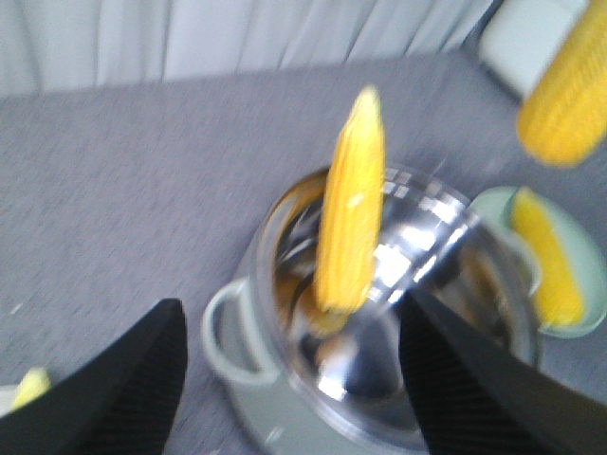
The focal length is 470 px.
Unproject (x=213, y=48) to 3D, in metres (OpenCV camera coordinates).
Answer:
(-0.103, -0.207, 0.614)

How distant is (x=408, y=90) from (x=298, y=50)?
0.664 feet

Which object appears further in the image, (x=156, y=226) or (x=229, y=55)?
(x=229, y=55)

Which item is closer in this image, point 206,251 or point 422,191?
point 422,191

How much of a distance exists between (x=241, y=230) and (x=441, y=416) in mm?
431

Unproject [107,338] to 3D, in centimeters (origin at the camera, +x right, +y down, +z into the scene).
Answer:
(-16.1, 11.4, 40.9)

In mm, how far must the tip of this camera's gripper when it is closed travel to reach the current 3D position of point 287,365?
195

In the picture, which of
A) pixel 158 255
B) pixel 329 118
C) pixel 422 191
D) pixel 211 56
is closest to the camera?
pixel 422 191

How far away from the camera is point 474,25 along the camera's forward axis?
0.85 m

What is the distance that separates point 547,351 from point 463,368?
547 millimetres

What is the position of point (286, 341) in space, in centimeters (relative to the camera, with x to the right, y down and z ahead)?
(-0.4, 8.9, 31.2)

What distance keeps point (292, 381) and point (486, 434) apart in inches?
9.39

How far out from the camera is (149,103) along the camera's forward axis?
0.59 metres

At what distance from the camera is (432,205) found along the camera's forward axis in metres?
0.43

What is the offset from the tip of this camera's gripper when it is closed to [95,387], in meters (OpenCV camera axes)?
(-0.032, -0.001, -0.045)

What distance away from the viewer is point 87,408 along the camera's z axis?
0.07 meters

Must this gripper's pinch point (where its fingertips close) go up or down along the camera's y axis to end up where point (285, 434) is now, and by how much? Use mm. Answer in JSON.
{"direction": "down", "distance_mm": 130}

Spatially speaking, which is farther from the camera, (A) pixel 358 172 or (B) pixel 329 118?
(B) pixel 329 118

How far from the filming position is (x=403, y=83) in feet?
2.57

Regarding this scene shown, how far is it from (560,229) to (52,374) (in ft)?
2.04

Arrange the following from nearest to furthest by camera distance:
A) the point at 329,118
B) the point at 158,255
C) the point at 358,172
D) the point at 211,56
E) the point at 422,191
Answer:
1. the point at 358,172
2. the point at 422,191
3. the point at 158,255
4. the point at 211,56
5. the point at 329,118

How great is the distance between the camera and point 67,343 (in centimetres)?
39.7

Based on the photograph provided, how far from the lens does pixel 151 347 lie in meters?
0.09

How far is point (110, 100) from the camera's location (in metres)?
0.58

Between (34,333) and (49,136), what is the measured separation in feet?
0.76

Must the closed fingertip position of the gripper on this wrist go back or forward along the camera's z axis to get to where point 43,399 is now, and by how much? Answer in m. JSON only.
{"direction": "back", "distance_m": 0.048}

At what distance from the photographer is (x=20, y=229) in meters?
0.45
